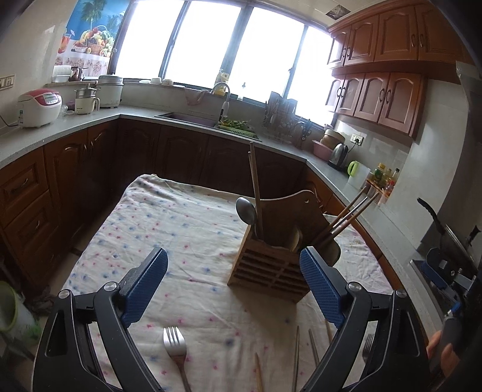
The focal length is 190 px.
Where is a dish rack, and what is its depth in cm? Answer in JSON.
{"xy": [283, 120], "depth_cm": 147.7}
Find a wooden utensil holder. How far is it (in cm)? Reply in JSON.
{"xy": [268, 271], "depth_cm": 27.0}
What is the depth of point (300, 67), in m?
1.539
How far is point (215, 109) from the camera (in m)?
1.576
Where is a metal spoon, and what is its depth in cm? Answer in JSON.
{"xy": [246, 211], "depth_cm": 22.0}
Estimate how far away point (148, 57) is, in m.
1.452
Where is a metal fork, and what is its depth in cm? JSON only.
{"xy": [176, 346], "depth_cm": 17.4}
